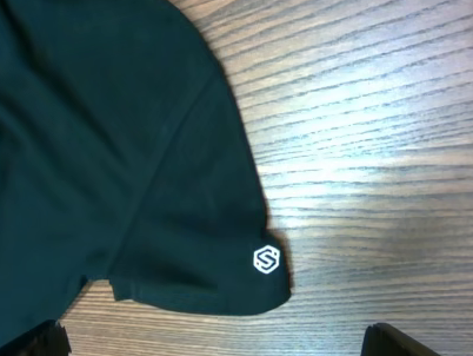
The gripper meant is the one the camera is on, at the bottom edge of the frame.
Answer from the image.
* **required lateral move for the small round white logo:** right
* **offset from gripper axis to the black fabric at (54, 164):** 14.3 centimeters left and 3.9 centimeters down
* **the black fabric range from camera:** 33.8 centimeters
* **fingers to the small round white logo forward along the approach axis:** 16.2 centimeters
